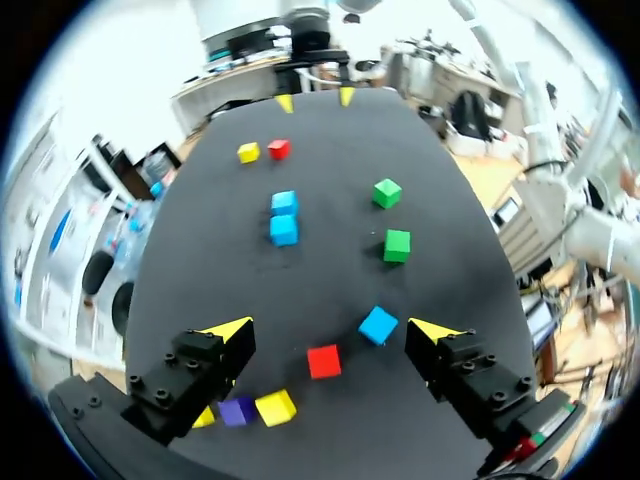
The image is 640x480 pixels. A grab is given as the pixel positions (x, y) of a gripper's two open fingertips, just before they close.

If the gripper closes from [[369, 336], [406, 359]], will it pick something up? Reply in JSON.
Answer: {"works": false, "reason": "finger_hits_object"}

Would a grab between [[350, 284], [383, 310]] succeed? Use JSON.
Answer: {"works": false, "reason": "finger_hits_object"}

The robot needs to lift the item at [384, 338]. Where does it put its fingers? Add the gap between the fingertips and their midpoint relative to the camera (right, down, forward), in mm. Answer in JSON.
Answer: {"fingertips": [[358, 315], [393, 341]], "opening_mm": 52, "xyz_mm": [53, 96, 223]}

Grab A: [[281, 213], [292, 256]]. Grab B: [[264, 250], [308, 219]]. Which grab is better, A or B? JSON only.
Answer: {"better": "B", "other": "blocked"}

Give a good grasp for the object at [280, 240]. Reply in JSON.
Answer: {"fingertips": [[268, 236], [304, 231]]}

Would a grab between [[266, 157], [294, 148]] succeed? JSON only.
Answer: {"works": true}

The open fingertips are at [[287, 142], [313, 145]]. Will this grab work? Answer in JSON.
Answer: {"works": false, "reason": "misses"}

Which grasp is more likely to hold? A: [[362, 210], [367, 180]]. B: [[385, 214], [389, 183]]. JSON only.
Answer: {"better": "B", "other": "misses"}

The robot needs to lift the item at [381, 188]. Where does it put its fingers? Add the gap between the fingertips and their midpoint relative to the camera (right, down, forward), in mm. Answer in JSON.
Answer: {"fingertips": [[363, 189], [410, 206]], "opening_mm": 81, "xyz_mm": [90, -75, 320]}

